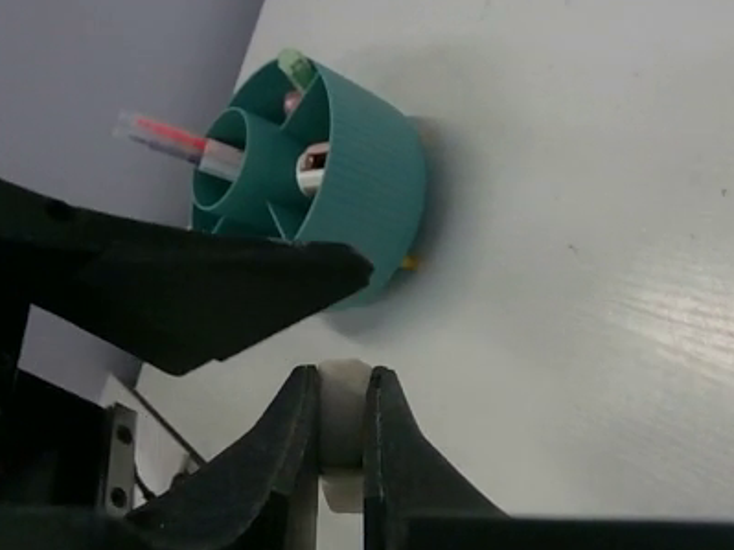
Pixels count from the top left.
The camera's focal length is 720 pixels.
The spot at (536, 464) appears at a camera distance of 0.351 metres.
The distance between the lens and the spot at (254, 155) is 0.401 metres.
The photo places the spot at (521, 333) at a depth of 0.377 metres.
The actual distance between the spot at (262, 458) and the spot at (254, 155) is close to 0.323 metres.
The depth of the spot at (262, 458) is 0.094 metres.
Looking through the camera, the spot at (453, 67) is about 0.468 metres away.
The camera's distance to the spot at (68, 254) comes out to 0.181 metres.
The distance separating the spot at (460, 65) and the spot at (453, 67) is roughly 0.007 metres.
